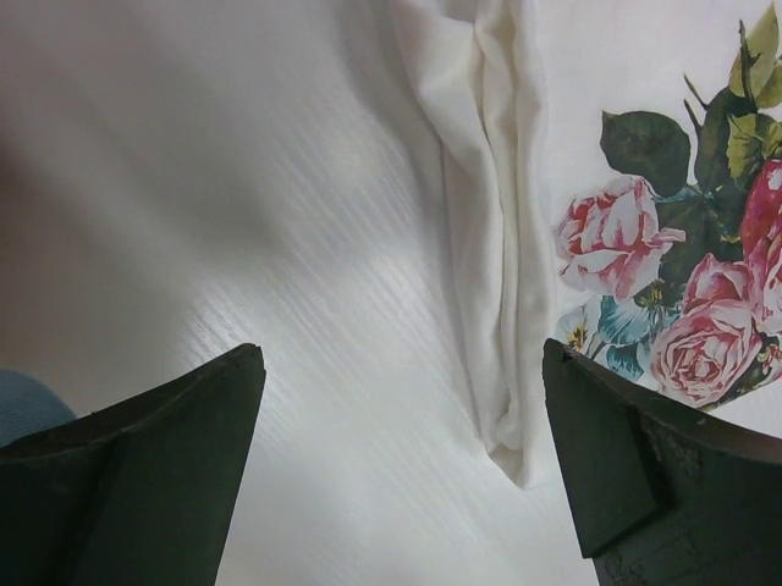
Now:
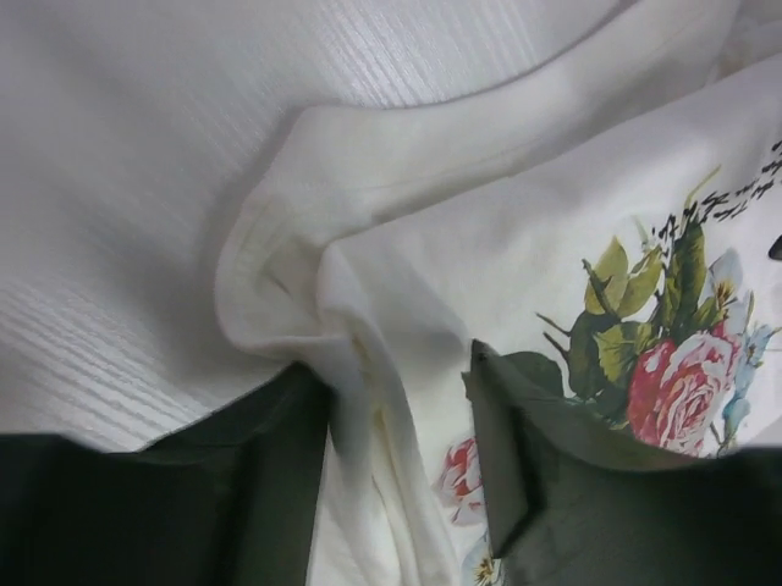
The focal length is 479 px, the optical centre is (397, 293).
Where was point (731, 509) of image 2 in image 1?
on the gripper
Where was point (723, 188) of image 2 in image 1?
out of view
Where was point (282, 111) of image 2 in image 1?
out of view
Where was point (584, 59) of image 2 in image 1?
out of view
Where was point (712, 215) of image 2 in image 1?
out of view
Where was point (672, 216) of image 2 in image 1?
out of view
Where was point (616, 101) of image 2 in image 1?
out of view
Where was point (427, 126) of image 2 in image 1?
out of view
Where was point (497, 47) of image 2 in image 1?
out of view
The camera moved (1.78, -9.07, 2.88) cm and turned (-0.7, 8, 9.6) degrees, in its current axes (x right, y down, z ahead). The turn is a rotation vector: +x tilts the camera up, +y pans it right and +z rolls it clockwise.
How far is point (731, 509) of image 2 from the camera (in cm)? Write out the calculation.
In image 1: it moves with the camera, so can't triangulate
Depth by eye ~ 3.5 cm
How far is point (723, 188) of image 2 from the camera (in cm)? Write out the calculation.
In image 1: out of view, so can't triangulate
Depth by eye ~ 17.3 cm
